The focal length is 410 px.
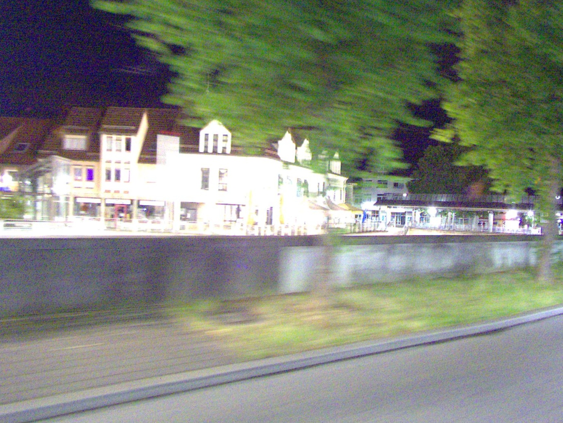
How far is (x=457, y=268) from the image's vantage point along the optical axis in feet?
35.6

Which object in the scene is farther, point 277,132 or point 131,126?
point 131,126

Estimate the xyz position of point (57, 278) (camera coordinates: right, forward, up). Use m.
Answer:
(-3.01, 5.34, -0.86)

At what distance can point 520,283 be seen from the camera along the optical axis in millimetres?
9564

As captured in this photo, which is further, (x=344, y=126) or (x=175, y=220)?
(x=175, y=220)

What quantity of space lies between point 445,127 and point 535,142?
267cm

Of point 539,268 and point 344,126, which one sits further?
point 539,268

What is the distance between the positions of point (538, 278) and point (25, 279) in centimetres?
1091

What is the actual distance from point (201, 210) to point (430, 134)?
31.5 m

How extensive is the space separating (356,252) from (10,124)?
44873mm

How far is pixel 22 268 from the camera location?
5.11 meters

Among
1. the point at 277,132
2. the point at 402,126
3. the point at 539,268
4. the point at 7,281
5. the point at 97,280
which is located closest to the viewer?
the point at 7,281

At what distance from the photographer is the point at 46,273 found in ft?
17.3

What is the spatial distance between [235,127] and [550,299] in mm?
6827

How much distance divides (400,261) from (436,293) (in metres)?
1.62

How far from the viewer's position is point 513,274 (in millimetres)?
10533

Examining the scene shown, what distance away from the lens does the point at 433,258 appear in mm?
10179

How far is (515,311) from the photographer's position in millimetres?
6834

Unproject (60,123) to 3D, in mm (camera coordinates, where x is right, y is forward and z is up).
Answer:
(-21454, 39001, 8214)

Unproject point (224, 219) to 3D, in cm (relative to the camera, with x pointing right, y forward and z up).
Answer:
(-591, 4199, -77)

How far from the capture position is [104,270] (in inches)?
222

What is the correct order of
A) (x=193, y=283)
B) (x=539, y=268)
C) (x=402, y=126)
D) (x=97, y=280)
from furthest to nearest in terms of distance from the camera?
(x=539, y=268) → (x=402, y=126) → (x=193, y=283) → (x=97, y=280)

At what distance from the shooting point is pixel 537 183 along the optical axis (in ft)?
40.3
